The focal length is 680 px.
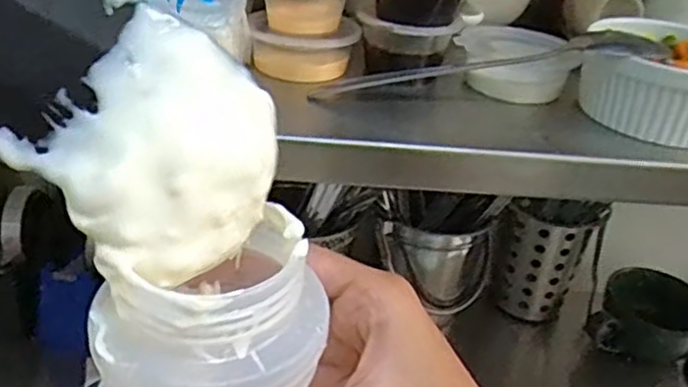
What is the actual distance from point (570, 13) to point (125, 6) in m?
0.436

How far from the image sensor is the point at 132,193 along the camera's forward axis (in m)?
0.171

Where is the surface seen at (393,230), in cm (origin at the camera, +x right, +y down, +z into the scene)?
(4.6, 3.4, 66.5)

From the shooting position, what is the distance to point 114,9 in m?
0.168

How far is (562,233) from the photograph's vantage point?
696 mm

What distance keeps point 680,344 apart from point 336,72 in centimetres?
49.6

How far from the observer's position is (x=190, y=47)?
0.583 ft

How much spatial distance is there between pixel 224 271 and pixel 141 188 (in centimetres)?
7.0

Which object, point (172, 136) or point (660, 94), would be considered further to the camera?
point (660, 94)

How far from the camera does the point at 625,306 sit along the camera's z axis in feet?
2.345

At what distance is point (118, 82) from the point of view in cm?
17.0

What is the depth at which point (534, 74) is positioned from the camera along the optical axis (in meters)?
0.416

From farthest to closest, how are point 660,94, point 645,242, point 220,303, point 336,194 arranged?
point 645,242
point 336,194
point 660,94
point 220,303

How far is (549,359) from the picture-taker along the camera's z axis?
769 mm

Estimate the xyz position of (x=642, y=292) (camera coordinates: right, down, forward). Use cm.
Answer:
(29.8, 9.8, 71.5)

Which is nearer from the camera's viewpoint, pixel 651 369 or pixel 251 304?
pixel 251 304

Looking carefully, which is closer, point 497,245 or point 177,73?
point 177,73

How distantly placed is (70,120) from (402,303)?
118mm

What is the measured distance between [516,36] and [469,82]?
0.048 metres

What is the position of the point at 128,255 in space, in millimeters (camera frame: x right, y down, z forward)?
(-56, 16, 176)

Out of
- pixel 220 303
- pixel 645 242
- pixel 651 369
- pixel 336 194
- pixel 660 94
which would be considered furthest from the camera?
pixel 645 242

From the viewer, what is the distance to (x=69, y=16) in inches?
6.36

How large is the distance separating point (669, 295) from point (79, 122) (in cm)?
68.8
